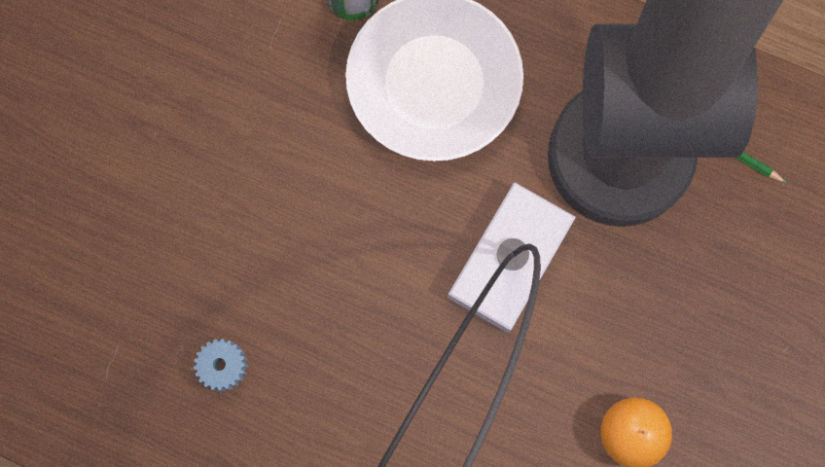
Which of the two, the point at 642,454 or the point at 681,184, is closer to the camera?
the point at 642,454

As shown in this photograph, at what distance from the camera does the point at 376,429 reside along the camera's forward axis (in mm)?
997

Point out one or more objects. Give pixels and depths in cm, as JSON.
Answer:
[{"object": "gear", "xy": [211, 362], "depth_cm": 98.8}]

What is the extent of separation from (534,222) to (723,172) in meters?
0.20

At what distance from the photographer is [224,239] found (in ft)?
3.39

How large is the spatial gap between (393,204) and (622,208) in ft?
0.71

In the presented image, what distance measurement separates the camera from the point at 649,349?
1.01m

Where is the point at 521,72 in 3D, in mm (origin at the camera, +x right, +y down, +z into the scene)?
(106, -156, 1041)

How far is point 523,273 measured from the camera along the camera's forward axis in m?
1.00

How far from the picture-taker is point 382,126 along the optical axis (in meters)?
1.04

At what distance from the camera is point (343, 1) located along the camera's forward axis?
1.03 meters

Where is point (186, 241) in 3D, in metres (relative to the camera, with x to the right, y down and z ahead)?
(-0.218, 0.008, 1.032)

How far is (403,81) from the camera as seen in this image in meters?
1.06

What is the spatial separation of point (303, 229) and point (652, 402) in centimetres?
36.4

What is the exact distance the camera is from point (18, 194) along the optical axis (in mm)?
1041

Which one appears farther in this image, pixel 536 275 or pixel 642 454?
pixel 642 454

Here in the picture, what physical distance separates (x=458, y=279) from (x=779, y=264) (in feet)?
1.02

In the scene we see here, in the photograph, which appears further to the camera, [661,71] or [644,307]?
[644,307]
